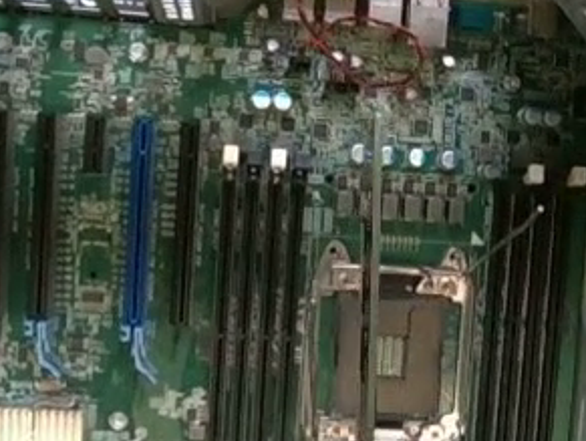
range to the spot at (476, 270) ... 371 millimetres.
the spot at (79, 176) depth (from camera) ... 354 millimetres.
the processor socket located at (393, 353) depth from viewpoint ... 370 millimetres.
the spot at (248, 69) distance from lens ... 360 millimetres.
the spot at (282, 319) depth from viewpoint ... 362 millimetres.
